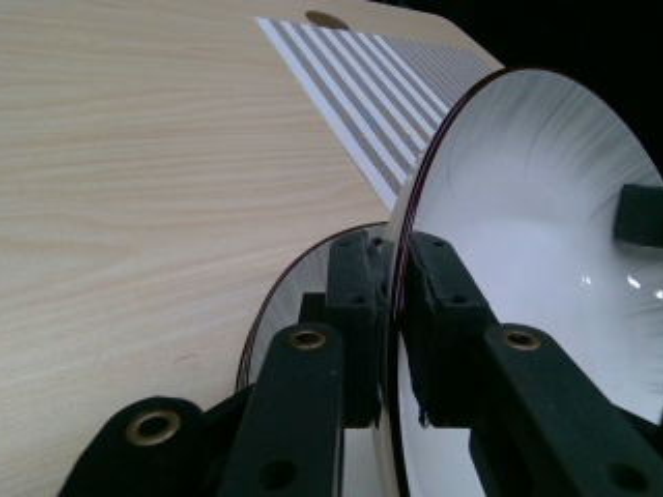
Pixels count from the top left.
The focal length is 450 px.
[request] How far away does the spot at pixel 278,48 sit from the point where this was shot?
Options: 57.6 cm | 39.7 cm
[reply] 39.7 cm
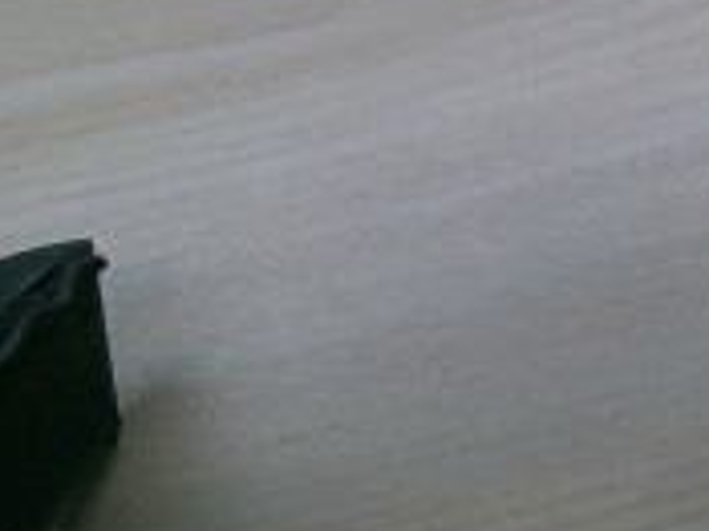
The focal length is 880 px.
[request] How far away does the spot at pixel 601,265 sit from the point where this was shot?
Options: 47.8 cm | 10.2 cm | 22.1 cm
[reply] 10.2 cm
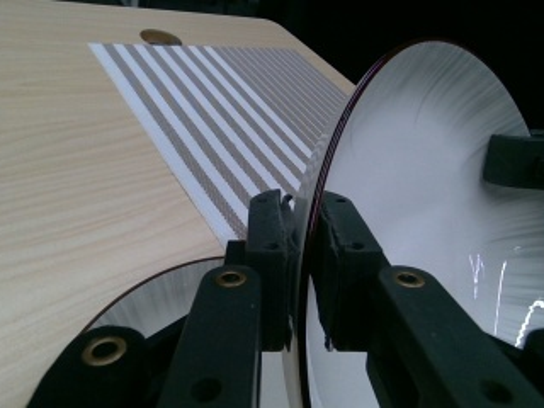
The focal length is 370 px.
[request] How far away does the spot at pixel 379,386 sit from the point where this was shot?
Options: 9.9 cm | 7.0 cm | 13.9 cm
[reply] 7.0 cm
